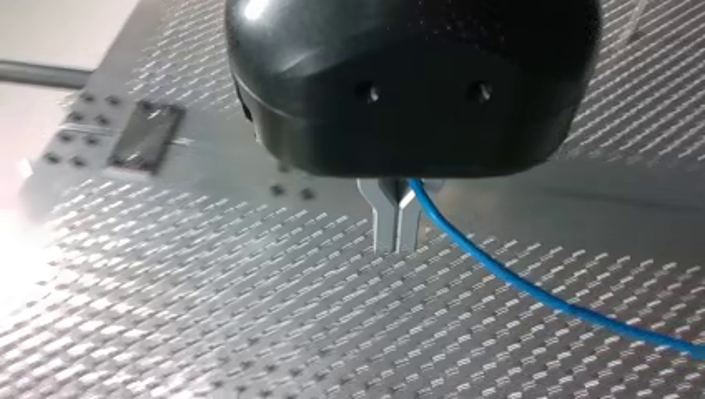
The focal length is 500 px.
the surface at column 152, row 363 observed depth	16 inches.
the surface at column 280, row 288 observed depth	18 inches.
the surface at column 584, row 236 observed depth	19 inches.
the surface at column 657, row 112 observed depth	22 inches.
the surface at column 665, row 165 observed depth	20 inches.
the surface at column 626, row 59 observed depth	24 inches.
